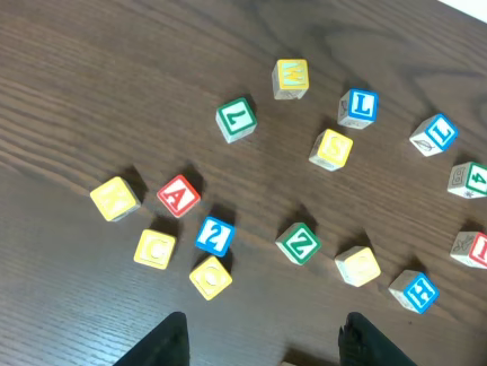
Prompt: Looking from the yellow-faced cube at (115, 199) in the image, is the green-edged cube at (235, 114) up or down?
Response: up

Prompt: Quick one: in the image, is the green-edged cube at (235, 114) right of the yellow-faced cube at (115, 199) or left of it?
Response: right

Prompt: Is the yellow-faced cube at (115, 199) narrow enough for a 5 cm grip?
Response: yep

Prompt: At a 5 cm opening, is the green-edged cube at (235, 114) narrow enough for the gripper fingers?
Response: yep

